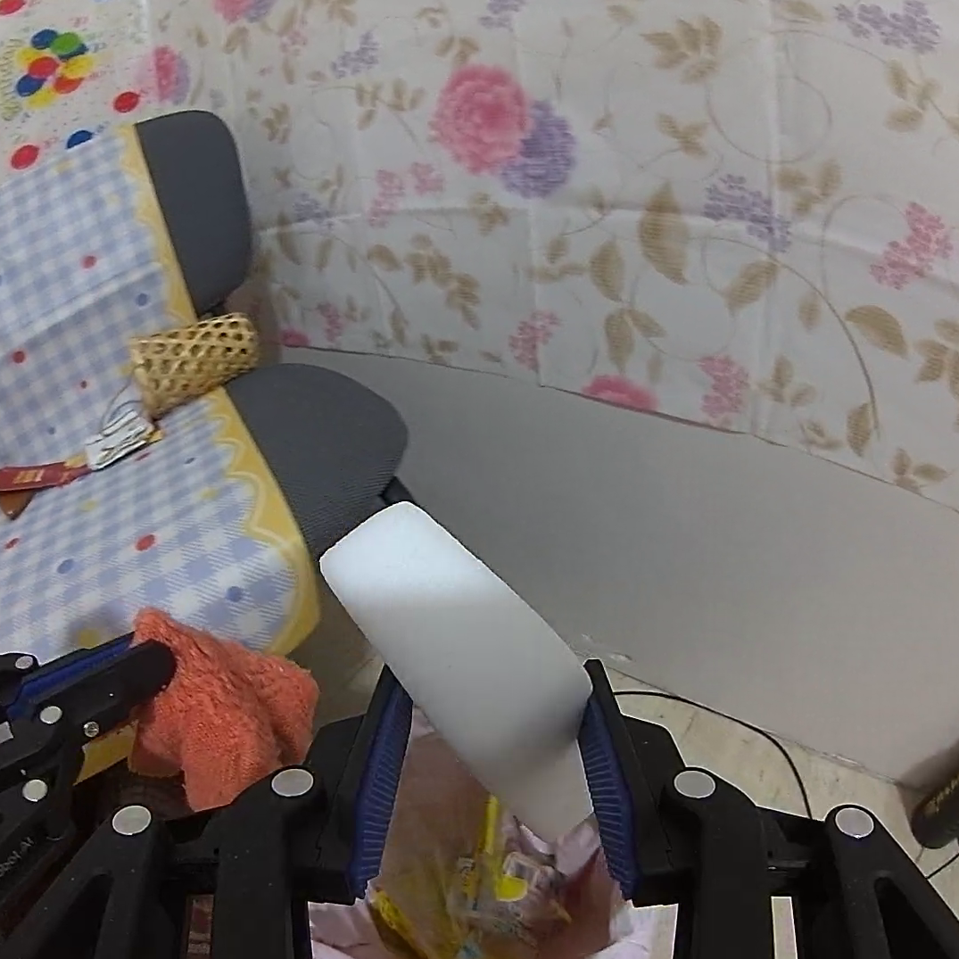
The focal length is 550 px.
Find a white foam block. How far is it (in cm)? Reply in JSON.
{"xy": [472, 652], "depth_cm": 10.6}
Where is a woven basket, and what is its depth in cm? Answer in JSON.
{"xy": [179, 367], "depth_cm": 47.4}
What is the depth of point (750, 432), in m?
0.438
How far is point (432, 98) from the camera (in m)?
0.397
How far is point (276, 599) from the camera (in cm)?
31.5
